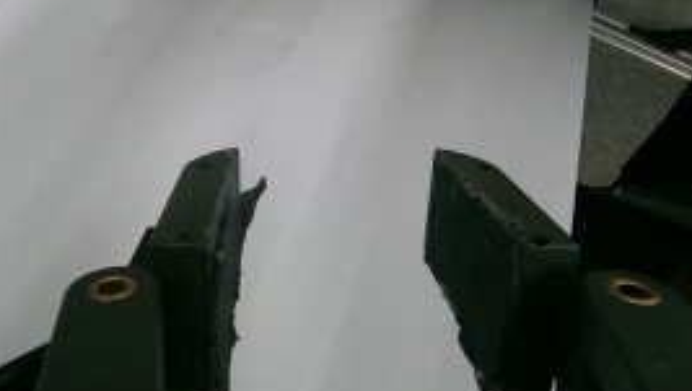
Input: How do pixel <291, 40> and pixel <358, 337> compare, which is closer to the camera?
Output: pixel <358, 337>
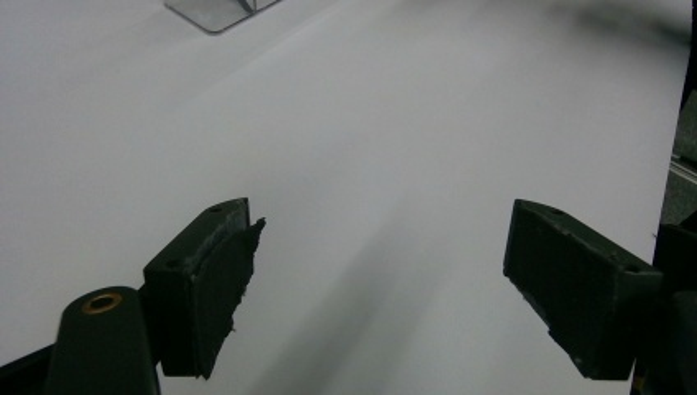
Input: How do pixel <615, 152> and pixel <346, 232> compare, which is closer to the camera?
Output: pixel <346, 232>
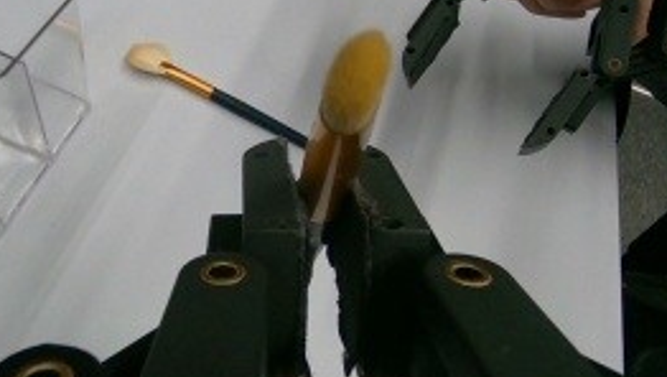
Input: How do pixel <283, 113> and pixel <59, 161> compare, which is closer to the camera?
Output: pixel <59, 161>
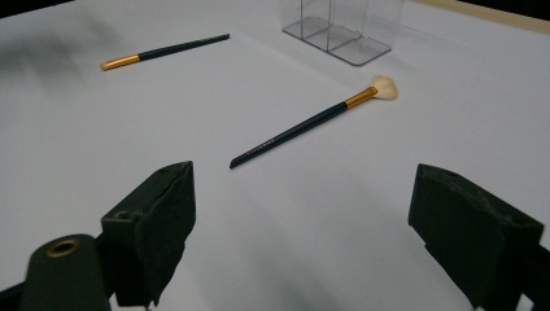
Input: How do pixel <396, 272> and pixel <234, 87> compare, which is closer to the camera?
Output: pixel <396, 272>
